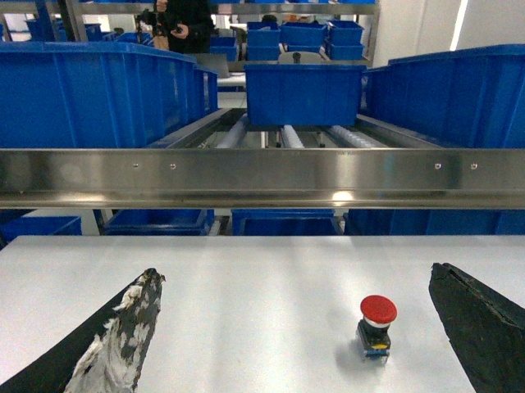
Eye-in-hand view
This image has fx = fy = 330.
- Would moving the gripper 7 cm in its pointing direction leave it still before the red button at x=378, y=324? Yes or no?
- Yes
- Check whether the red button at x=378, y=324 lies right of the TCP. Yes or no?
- Yes
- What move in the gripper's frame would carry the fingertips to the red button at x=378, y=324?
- 10.6 cm right, then 21.4 cm down, then 15.7 cm forward
